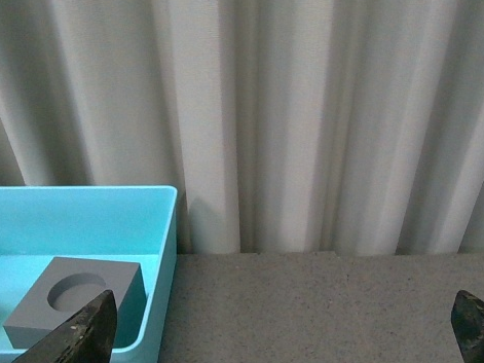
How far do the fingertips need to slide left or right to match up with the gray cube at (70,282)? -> Left: 174 mm
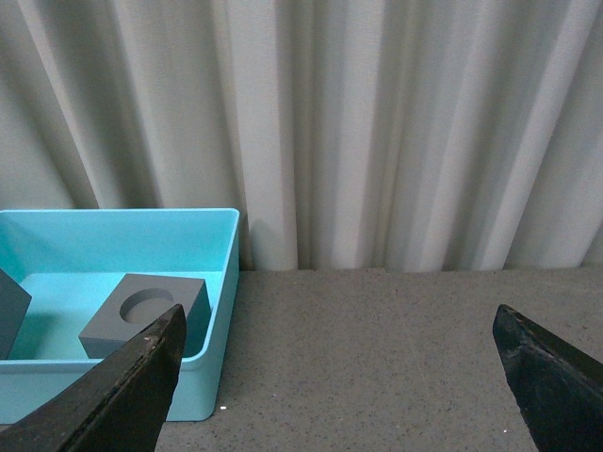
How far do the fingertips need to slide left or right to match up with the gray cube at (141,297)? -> Left: 176 mm
